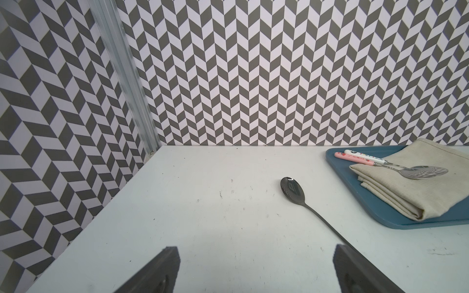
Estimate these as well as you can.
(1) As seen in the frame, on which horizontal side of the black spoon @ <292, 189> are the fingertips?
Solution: left
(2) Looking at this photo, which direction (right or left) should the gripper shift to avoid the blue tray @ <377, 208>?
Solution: left
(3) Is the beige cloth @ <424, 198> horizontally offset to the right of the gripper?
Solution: yes
